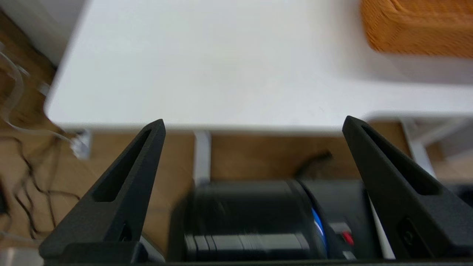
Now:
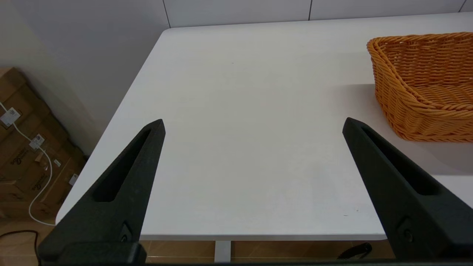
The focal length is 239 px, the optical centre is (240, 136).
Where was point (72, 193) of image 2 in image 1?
[57, 89]
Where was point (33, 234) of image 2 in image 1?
[16, 141]
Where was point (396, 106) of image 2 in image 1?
[374, 15]
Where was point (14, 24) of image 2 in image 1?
out of view
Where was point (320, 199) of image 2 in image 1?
[292, 99]
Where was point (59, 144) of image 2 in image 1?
[20, 49]
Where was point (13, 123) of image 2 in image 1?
out of view
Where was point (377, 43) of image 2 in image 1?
out of view
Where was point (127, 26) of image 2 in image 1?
out of view
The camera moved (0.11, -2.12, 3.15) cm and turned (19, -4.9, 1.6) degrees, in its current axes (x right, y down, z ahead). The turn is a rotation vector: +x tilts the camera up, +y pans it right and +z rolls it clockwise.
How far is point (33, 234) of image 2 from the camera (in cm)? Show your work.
Same point in image 1: (16, 141)
Lens distortion: small
Corrected for the turn = (16, 141) rotated by (-19, 4.9, -1.6) degrees = (40, 227)
Shift in x = 40 - 33 = 7 px, too small to triangulate
Depth by eye ≈ 99.6 cm
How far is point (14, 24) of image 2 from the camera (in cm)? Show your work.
Same point in image 1: out of view, so can't triangulate
Depth by eye ≈ 72.8 cm
